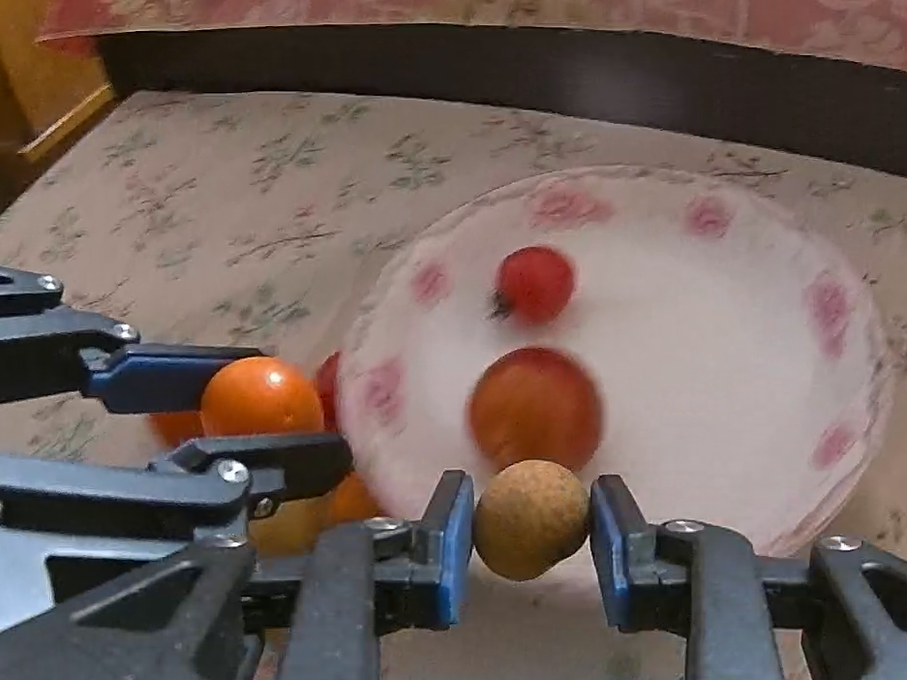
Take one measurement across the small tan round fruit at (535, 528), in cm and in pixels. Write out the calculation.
Physical span ≈ 2.2 cm
Opposite edges: (499, 473), (558, 563)
Span in the image = √((558 − 499)² + (563 − 473)²) = 108 px
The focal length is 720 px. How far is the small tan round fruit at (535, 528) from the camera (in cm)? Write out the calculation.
Distance from the camera = focal length × physical span / span in the image = 720 × 2.2 / 108 = 14.7 cm
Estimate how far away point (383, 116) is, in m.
0.403
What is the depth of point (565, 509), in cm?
13.7
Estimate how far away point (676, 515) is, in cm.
21.7
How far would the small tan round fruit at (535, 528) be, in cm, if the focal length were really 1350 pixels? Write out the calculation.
Distance from the camera = focal length × physical span / span in the image = 1350 × 2.2 / 108 = 27.5 cm
